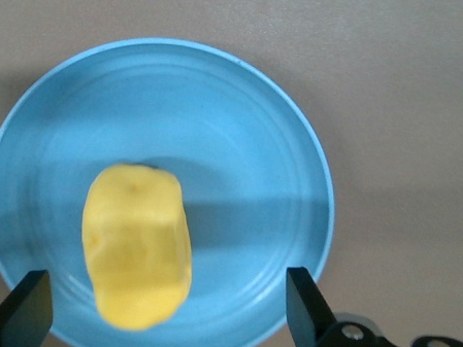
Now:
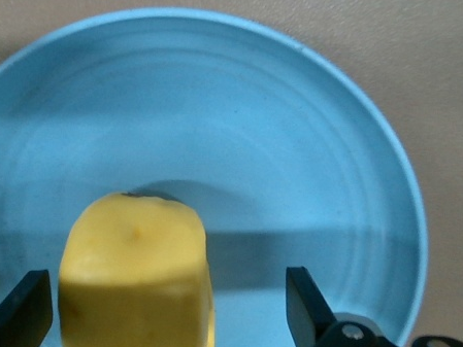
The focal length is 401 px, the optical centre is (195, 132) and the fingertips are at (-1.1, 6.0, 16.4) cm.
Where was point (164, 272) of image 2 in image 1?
[153, 211]
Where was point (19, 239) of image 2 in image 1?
[49, 205]
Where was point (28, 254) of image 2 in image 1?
[55, 217]
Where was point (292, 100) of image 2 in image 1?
[240, 97]
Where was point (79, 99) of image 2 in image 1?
[92, 101]
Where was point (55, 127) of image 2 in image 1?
[74, 122]
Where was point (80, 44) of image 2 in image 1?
[92, 64]
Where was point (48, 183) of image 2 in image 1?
[70, 162]
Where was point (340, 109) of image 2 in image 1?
[272, 103]
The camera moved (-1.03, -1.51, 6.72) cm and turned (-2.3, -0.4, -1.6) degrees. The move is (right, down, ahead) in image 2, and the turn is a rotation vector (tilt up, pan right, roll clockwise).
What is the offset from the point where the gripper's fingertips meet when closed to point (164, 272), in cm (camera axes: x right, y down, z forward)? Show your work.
Same point in image 1: (153, 211)
Lens distortion: small
Corrected for the turn = (153, 211) rotated by (2.3, 0.4, 1.6) degrees = (154, 193)
Parallax in y = 193 - 272 = -79 px
Pixels from centre = 193 - 132 = 61 px
Depth = (focal length * move down - pixels from centre * move ahead) / parallax = (401 * (-1.51) - 61 * 6.72) / (-79) = (-605.51 - 409.92) / (-79) = -1015.43 / (-79) = 12.9 cm
Right of the camera = (x - centre x) * depth / focal length = (164 - 195) * 12.9 / 401 = -1.0 cm
Down from the camera = (y - centre y) * depth / focal length = (272 - 132) * 12.9 / 401 = 4.5 cm
From the fingertips = (right, down, depth) - fingertips = (-1.0, 4.5, 12.9) - (-1.1, 6.0, 16.4) = (0.1, -1.5, -3.5) cm
Is that point where the fingertips would close? no
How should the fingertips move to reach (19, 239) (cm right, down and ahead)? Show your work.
Same point in image 1: (49, 205)
Lens distortion: small
Corrected for the turn = (49, 205) rotated by (2.3, 0.4, 1.6) degrees = (51, 184)
Parallax in y = 184 - 239 = -55 px
Pixels from centre = 184 - 132 = 52 px
Depth = (focal length * move down - pixels from centre * move ahead) / parallax = (401 * (-1.51) - 52 * 6.72) / (-55) = (-605.51 - 349.44) / (-55) = -954.95 / (-55) = 17.4 cm
Right of the camera = (x - centre x) * depth / focal length = (19 - 195) * 17.4 / 401 = -7.6 cm
Down from the camera = (y - centre y) * depth / focal length = (239 - 132) * 17.4 / 401 = 4.6 cm
From the fingertips = (right, down, depth) - fingertips = (-7.6, 4.6, 17.4) - (-1.1, 6.0, 16.4) = (-6.5, -1.4, 1.0) cm
Is that point where the fingertips would close? no
